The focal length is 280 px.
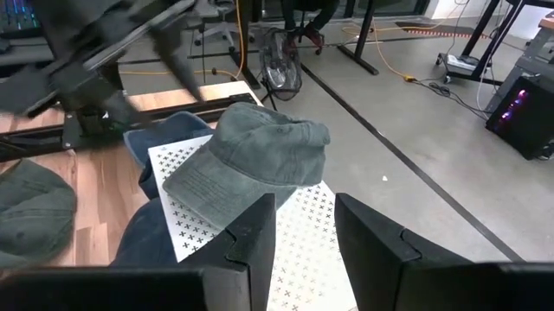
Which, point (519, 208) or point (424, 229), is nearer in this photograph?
point (424, 229)

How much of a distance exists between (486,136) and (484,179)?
60.0cm

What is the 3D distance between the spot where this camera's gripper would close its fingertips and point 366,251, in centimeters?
3.7

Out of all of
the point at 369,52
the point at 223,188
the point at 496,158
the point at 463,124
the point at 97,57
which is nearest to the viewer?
the point at 97,57

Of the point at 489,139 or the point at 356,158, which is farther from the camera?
the point at 489,139

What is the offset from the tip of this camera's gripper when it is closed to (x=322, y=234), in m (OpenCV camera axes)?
(0.039, 0.079, 0.236)

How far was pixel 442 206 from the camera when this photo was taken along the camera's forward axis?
171.2cm

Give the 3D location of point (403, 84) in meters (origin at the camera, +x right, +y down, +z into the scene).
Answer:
(1.261, -0.742, 2.894)

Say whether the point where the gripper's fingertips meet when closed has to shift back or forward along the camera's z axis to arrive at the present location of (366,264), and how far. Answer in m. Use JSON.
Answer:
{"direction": "back", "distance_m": 0.034}

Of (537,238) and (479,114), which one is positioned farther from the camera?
(479,114)

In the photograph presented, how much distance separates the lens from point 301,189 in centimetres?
39.6

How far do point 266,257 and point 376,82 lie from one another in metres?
3.046

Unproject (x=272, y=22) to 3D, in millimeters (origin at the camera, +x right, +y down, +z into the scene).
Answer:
(-123, -1671, 3485)

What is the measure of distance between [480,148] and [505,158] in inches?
6.96

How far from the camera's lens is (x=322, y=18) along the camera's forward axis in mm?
2904

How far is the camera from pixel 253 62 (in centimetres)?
278.9

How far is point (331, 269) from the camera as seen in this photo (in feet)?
1.026

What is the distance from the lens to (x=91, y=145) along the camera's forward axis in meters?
0.602

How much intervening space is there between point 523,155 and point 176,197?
8.994ft

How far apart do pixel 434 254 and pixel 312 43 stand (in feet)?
11.526

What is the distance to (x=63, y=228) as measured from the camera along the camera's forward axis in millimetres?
443

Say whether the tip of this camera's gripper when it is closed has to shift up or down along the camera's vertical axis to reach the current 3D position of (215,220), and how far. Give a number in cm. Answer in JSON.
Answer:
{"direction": "down", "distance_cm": 5.9}

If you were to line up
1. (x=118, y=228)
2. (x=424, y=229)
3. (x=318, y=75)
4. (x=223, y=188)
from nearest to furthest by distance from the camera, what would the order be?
1. (x=223, y=188)
2. (x=118, y=228)
3. (x=424, y=229)
4. (x=318, y=75)

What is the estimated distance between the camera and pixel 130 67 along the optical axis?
8.287ft

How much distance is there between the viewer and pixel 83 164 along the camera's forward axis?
566 mm

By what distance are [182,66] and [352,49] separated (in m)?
3.432

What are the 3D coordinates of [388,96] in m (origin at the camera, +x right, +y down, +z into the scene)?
(1.013, -0.568, 2.671)
